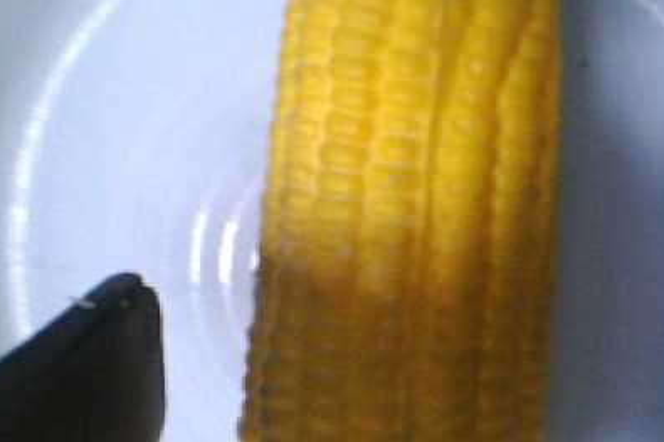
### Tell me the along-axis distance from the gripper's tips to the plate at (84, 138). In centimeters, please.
6.3 cm more.

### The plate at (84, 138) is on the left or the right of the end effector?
Confirmed: left.

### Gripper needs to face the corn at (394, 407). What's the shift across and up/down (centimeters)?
I'd say 0.5 cm left and 0.5 cm down.

